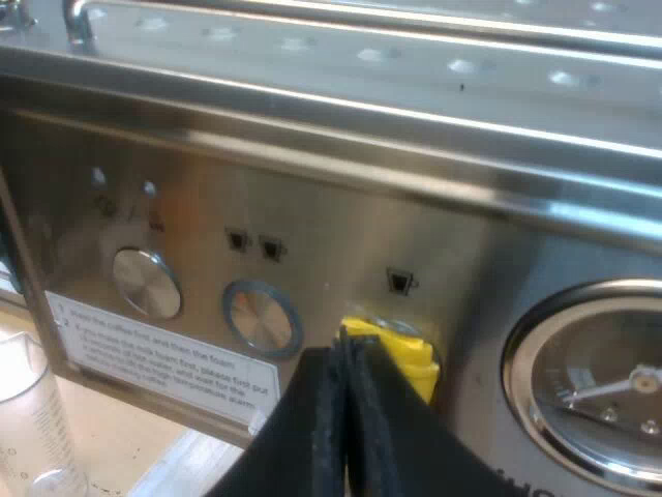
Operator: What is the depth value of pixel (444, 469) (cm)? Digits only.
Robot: 7.7
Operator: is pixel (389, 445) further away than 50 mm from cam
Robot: yes
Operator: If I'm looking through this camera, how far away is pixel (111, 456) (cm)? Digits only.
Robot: 43.4
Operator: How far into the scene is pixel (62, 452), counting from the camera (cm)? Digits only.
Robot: 42.4
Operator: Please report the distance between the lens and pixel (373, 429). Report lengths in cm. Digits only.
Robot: 8.7
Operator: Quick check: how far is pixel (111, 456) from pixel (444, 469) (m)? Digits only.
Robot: 0.409
